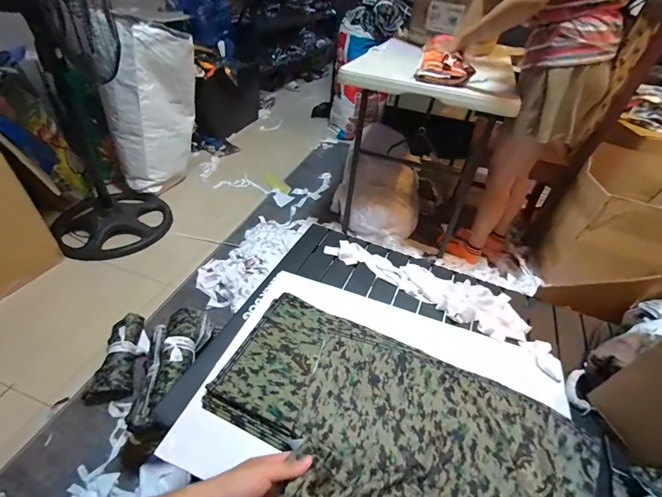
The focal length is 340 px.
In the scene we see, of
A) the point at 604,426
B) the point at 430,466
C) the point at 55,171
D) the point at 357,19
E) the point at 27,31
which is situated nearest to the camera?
the point at 430,466

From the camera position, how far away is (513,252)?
5.776ft

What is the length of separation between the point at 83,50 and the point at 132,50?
19.3cm

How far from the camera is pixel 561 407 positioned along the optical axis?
0.610 meters

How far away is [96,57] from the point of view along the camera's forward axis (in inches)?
53.58

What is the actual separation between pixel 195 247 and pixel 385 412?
47.41 inches

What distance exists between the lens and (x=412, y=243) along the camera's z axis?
5.591 feet

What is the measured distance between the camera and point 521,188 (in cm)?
141.7

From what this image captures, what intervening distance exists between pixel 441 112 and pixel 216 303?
1911 millimetres

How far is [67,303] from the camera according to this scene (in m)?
1.255

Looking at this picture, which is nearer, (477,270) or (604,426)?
(604,426)

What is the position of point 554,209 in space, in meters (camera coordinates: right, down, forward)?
(1.041, -0.179, 1.566)

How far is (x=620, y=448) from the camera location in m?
0.542

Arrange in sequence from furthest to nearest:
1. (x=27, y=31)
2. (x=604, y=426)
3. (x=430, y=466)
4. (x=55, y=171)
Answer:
1. (x=55, y=171)
2. (x=27, y=31)
3. (x=604, y=426)
4. (x=430, y=466)

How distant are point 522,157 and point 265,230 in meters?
1.167

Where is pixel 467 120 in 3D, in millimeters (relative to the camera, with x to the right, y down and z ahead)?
(915, -858, 2256)

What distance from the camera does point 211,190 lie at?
79.80 inches

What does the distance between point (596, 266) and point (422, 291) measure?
0.899m

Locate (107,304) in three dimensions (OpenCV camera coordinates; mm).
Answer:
(-846, 212, 1272)

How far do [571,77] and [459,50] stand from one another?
343mm

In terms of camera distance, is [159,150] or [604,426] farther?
[159,150]

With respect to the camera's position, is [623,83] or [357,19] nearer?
[623,83]

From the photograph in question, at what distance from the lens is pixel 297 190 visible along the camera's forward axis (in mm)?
2022
